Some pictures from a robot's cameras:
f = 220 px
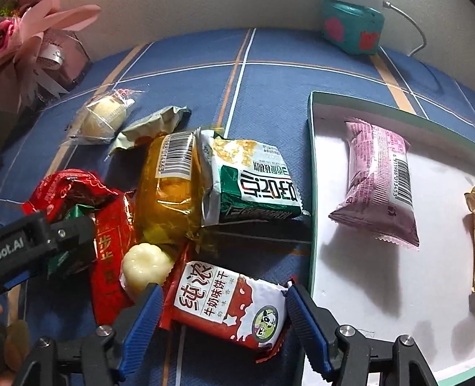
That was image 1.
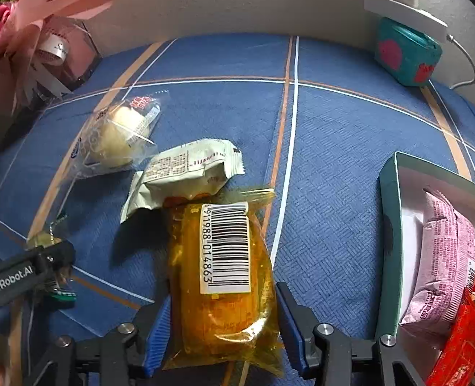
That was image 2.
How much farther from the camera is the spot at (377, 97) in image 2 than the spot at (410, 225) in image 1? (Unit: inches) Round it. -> 4
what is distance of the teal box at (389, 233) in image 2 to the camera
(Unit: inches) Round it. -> 5
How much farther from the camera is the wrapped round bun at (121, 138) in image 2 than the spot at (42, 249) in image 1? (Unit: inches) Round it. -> 3
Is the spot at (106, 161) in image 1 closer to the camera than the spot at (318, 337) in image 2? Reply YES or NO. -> NO.
